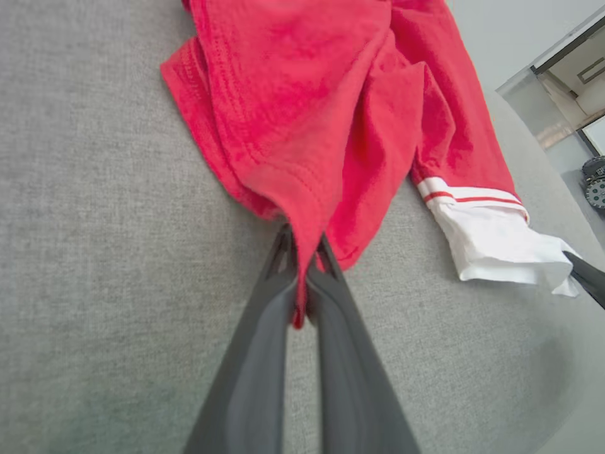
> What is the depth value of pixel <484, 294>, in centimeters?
22.8 cm
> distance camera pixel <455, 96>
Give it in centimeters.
26.7 cm
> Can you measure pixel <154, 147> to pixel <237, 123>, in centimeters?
4.1 cm
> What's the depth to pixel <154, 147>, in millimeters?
135 mm
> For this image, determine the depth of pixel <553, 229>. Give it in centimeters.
35.5 cm
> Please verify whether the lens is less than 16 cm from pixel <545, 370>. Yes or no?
No
